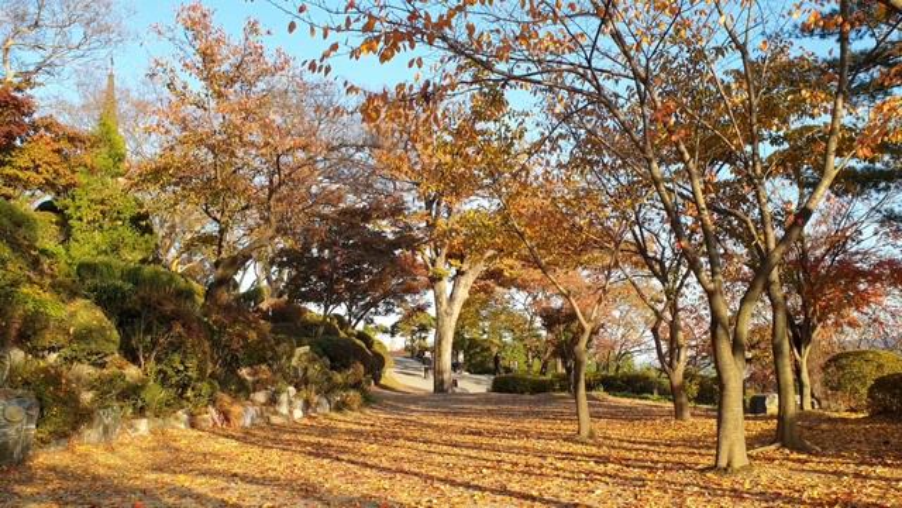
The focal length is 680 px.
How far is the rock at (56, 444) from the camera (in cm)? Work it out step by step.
Endpoints: (41, 448), (68, 442)
Actual span ≈ 27.9 cm
Span in pixels = √((68 − 41)² + (448 − 442)²) = 28 px
Depth = focal length × actual span ÷ span in pixels = 680 × 27.9 ÷ 28 = 677.6 cm
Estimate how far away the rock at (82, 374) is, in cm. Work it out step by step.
Endpoints: (70, 372), (99, 372)
Actual span ≈ 33.2 cm
Span in pixels = 99 − 70 = 29 px
Depth = focal length × actual span ÷ span in pixels = 680 × 33.2 ÷ 29 = 778.5 cm
